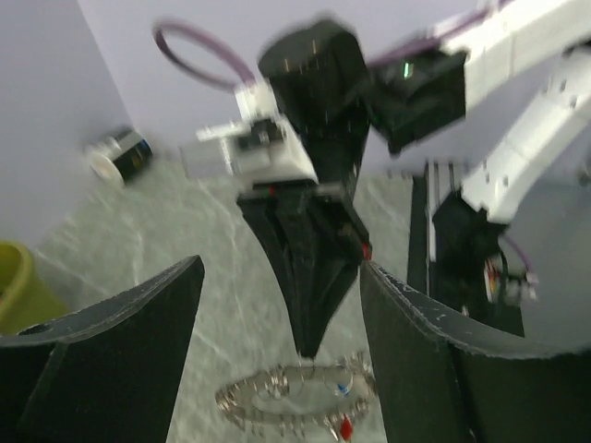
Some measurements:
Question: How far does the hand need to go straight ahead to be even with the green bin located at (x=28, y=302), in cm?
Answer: about 12.3 cm

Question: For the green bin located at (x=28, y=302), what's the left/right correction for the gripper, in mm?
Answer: left 329 mm

